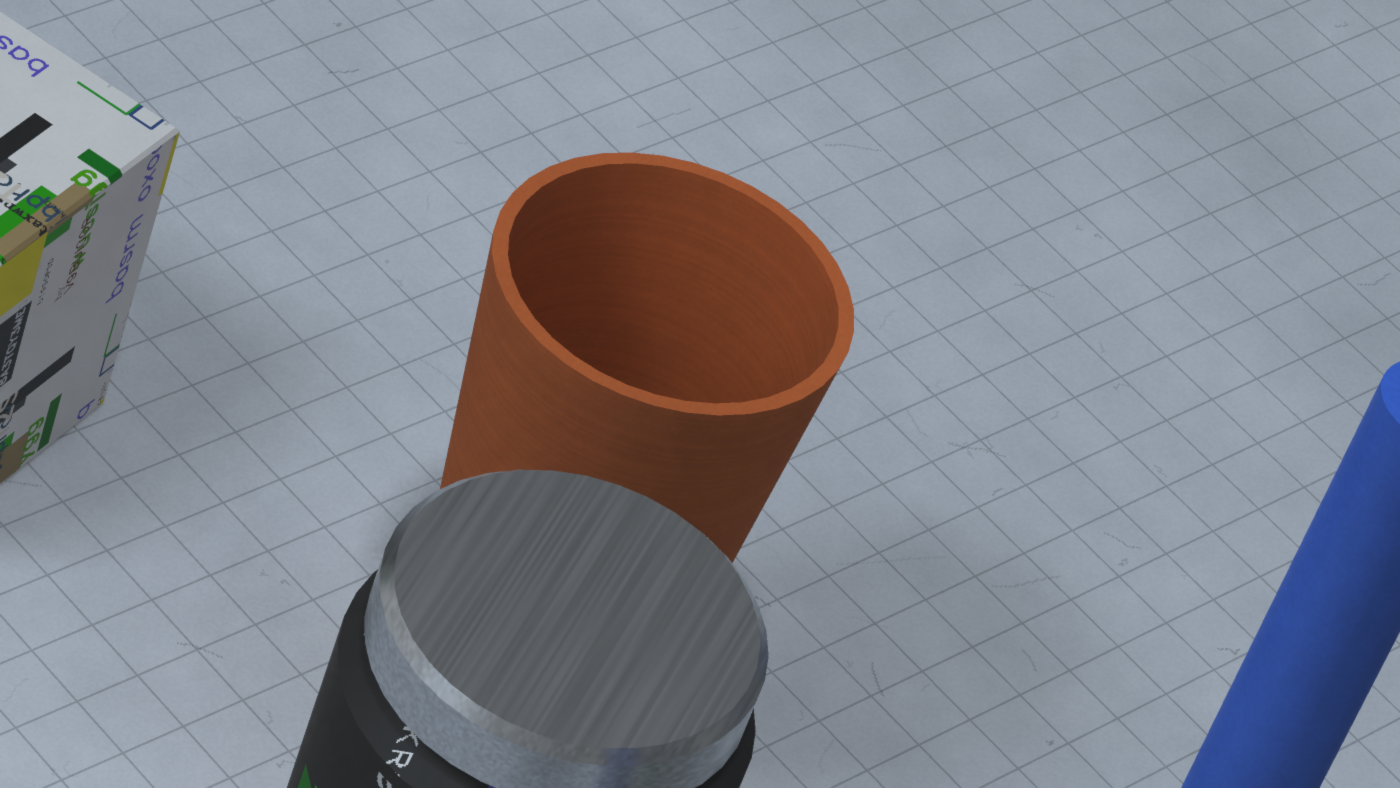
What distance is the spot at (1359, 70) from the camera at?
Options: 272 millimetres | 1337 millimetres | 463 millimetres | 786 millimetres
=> 1337 millimetres
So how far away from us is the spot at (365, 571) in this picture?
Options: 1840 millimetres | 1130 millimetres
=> 1130 millimetres
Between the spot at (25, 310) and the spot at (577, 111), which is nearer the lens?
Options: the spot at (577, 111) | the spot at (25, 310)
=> the spot at (25, 310)
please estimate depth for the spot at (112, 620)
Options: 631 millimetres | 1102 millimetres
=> 1102 millimetres
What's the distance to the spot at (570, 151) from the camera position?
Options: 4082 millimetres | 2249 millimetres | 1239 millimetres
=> 1239 millimetres
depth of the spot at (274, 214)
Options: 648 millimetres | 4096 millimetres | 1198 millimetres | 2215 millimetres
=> 1198 millimetres
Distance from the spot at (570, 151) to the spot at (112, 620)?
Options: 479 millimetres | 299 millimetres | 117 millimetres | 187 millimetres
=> 187 millimetres
